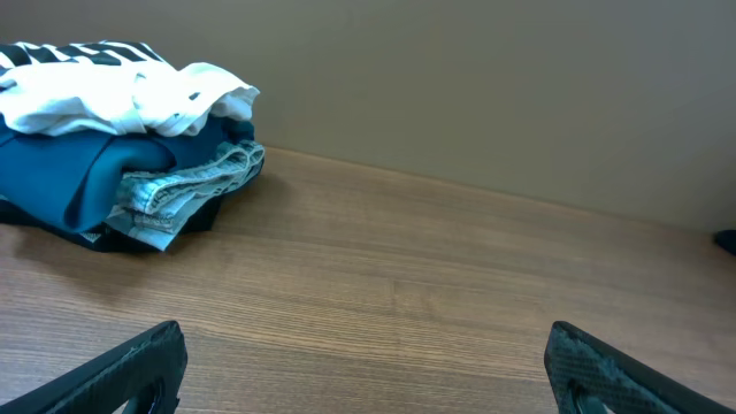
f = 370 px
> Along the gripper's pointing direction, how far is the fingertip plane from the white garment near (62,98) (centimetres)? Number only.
21.5
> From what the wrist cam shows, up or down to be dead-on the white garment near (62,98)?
up
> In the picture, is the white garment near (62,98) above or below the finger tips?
above
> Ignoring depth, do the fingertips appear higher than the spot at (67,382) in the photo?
yes
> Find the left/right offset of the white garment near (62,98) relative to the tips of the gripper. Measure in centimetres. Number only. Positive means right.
-23.1
